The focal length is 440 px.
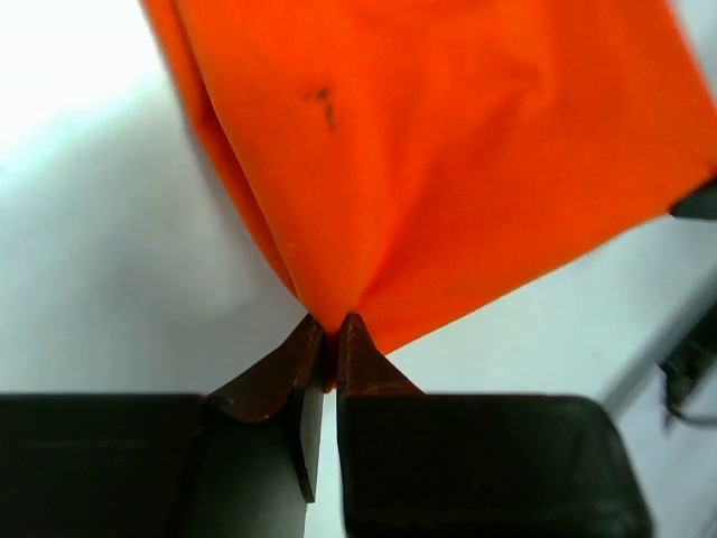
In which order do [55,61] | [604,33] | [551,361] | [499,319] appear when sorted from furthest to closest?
[551,361] > [499,319] > [604,33] > [55,61]

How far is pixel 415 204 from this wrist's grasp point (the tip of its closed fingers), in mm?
49

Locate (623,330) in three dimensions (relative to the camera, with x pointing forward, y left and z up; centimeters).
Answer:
(34.1, -21.4, -4.4)

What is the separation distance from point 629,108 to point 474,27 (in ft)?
0.240

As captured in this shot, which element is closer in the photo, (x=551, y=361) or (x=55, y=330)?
(x=55, y=330)

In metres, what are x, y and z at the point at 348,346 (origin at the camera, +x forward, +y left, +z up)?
(0.109, 0.000, -0.018)

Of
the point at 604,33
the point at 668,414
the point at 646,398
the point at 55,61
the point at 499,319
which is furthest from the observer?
the point at 668,414

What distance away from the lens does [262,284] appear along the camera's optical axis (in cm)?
17.9

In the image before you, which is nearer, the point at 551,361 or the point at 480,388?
the point at 480,388

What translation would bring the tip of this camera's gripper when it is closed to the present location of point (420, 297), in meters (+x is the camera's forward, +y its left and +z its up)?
(0.004, -0.030, 0.008)

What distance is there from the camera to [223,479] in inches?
1.78

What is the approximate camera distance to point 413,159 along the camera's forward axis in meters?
0.149

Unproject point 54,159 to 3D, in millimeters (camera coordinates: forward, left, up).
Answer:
(133, 90, 35)

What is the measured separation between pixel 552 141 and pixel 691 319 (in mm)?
351

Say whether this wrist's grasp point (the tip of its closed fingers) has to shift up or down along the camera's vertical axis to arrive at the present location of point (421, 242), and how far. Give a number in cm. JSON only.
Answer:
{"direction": "up", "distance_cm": 2.7}

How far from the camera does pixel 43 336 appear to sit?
144 mm

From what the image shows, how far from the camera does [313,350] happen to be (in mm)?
108

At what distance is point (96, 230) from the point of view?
0.144 m

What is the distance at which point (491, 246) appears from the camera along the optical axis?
6.31 inches

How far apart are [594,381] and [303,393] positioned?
0.334m

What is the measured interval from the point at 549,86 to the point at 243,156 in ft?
0.384

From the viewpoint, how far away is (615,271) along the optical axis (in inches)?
12.24

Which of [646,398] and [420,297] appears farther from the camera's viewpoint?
[646,398]

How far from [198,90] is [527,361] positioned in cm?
25.2

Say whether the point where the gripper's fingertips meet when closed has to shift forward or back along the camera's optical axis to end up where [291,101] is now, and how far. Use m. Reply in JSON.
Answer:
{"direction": "back", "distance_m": 0.023}

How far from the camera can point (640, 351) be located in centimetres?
36.6
